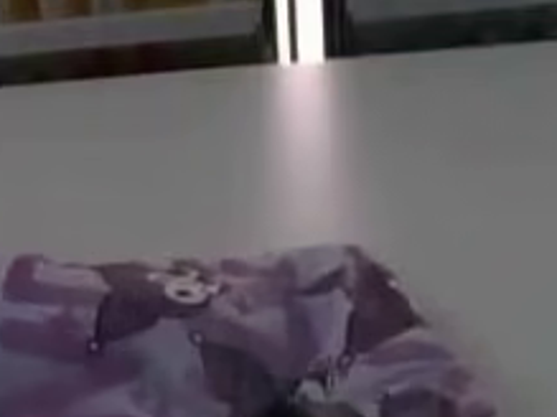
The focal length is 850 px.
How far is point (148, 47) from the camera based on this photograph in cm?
123.5

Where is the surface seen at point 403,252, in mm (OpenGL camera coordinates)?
(43, -17, -328)

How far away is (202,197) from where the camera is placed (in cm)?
37.9

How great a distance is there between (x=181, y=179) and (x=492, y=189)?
0.133 m

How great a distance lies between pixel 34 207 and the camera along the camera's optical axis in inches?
15.01

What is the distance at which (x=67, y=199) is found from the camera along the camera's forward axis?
1.272 ft

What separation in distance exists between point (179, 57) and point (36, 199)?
0.891m

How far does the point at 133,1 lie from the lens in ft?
3.459

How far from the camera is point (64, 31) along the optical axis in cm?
104.5

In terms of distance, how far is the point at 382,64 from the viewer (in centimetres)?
52.3

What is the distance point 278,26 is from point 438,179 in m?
0.596

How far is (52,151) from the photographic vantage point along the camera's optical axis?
44.4cm

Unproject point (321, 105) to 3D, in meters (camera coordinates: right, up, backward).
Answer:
(0.020, 0.055, -0.471)

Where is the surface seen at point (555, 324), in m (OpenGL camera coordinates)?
(0.083, -0.036, -0.283)

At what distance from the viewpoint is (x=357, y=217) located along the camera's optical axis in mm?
355
